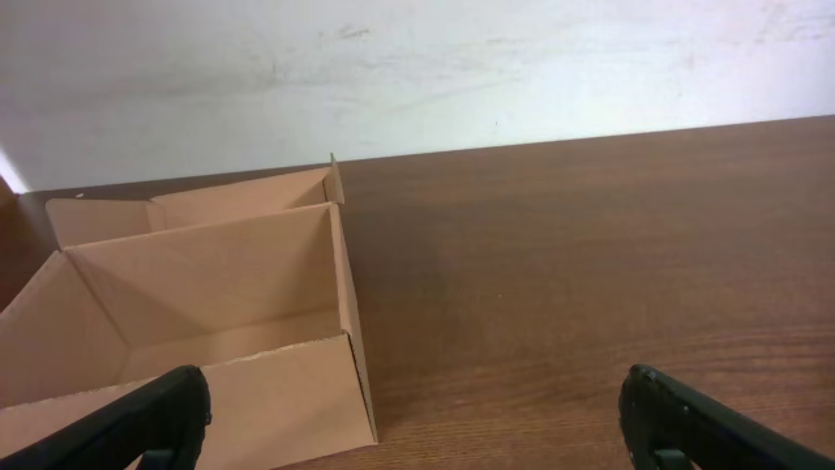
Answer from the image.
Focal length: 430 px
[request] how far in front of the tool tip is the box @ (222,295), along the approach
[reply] To be level with the box @ (222,295), the gripper must still advance 21.0 centimeters.
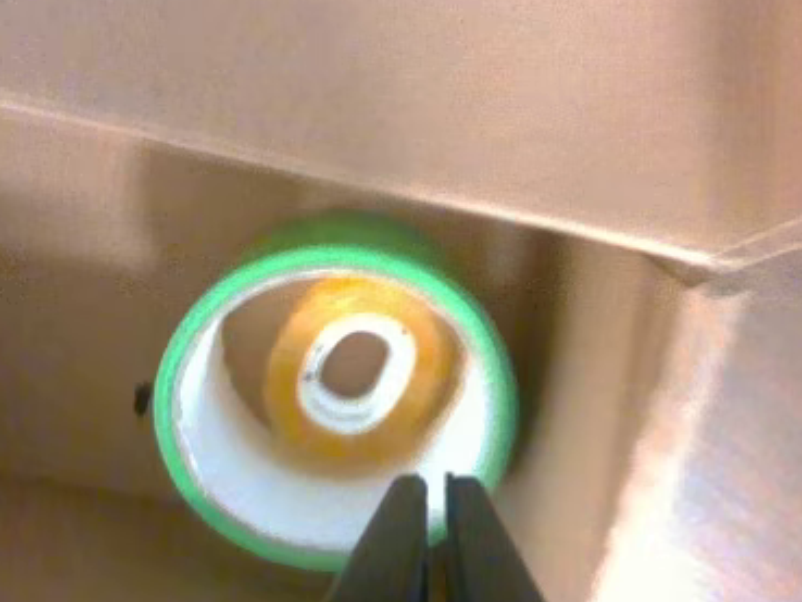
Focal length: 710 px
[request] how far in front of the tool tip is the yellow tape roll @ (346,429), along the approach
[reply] To be level with the yellow tape roll @ (346,429), the gripper must still advance 11.2 centimeters.
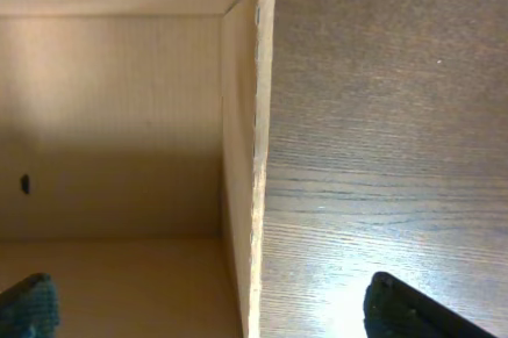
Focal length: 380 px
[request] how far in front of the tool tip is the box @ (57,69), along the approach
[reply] To be level with the box @ (57,69), the gripper must still advance 13.5 centimeters.
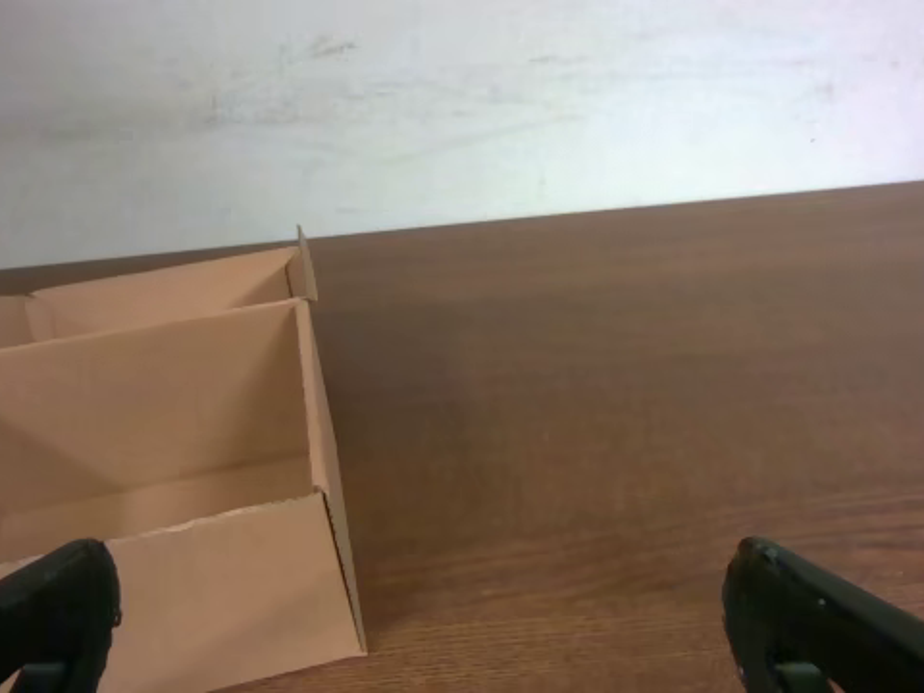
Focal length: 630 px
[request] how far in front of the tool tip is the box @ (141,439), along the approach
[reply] To be level with the box @ (141,439), the gripper must still advance 21.0 centimeters.
